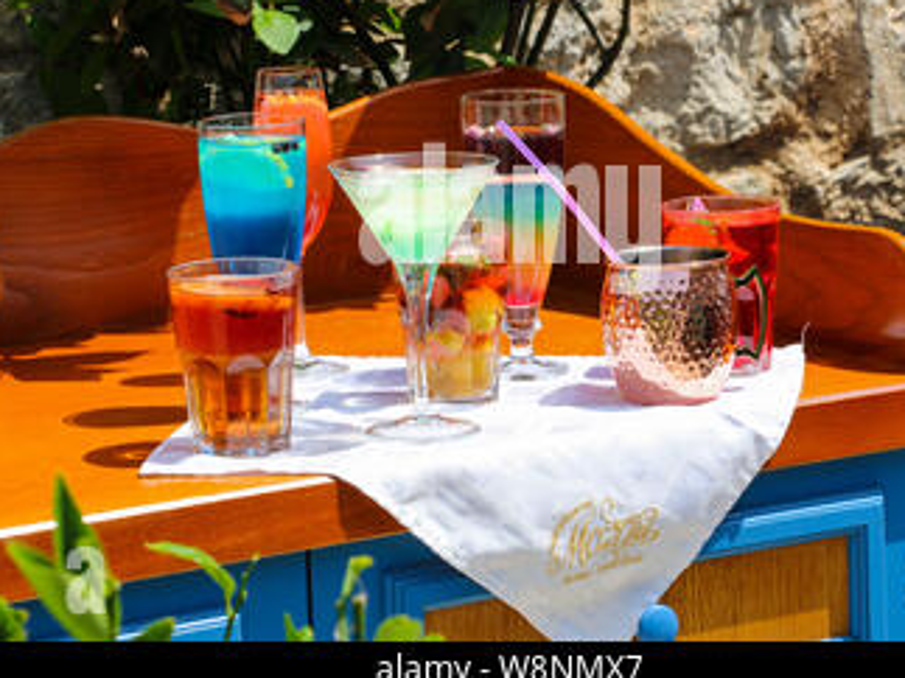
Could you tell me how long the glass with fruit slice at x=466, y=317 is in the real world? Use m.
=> 0.12m
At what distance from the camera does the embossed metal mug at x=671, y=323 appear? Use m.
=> 1.53m
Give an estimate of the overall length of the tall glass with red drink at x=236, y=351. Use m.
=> 0.12m
